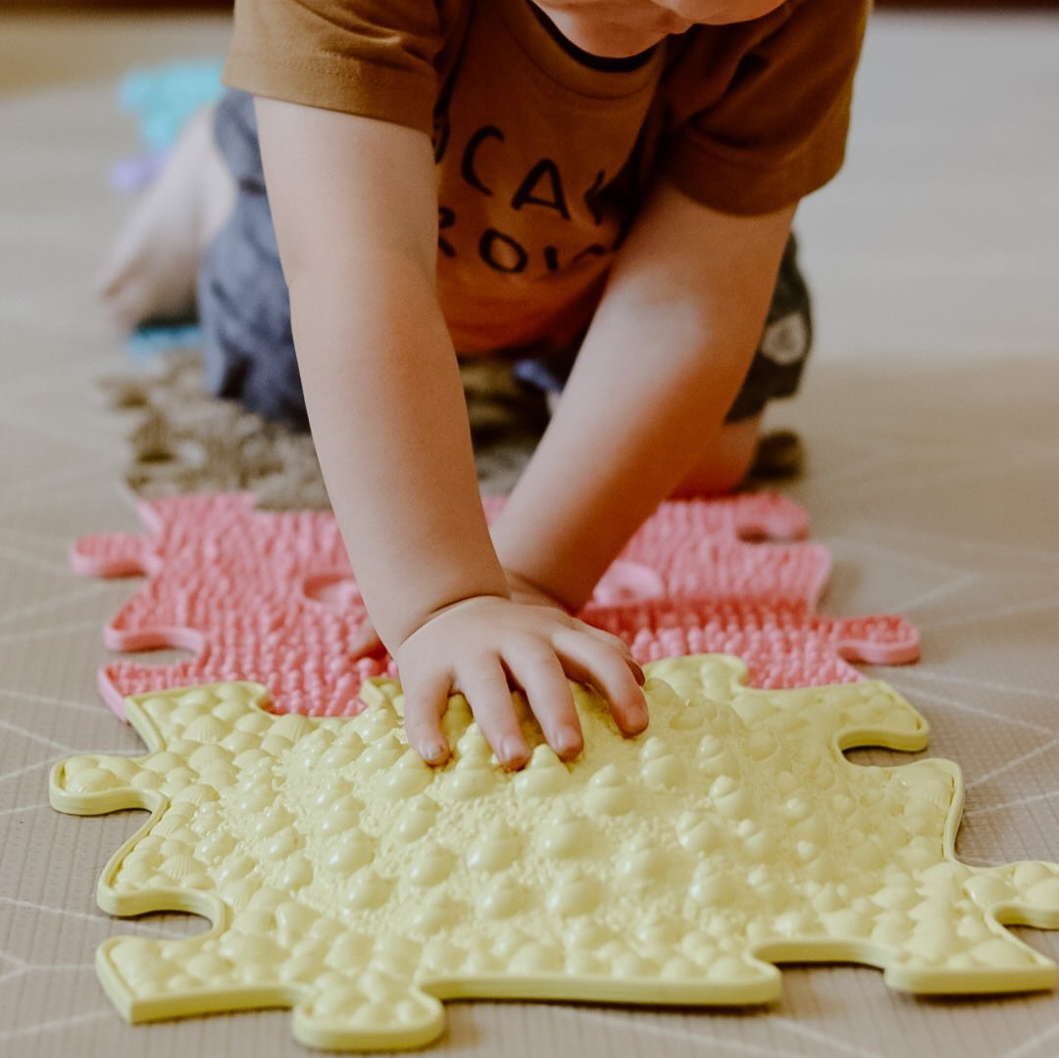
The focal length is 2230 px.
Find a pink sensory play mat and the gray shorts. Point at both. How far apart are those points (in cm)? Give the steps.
Pink sensory play mat: pixel (319, 608), depth ≈ 76.4 cm
Gray shorts: pixel (266, 303), depth ≈ 91.8 cm
Offset across the image ≈ 12.6 cm
Depth offset = 91.8 - 76.4 = 15.4 cm
Distance = √(offset across the image² + depth offset²) = √(12.6² + 15.4²) = 19.9 cm
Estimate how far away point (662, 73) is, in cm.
75.9
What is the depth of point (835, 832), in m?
0.644
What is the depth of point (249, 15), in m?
0.716
